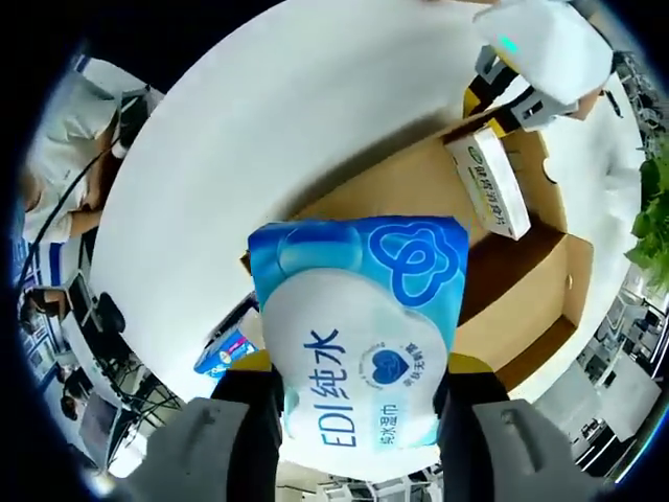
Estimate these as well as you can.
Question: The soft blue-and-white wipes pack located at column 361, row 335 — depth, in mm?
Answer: 70 millimetres

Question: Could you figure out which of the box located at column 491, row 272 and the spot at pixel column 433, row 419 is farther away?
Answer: The box located at column 491, row 272

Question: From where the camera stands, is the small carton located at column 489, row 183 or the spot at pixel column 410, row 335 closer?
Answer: The spot at pixel column 410, row 335

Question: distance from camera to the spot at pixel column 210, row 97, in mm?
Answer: 183 millimetres

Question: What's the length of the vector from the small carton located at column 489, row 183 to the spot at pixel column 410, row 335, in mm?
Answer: 191 millimetres

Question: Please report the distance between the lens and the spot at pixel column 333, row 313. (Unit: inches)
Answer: 2.8 inches

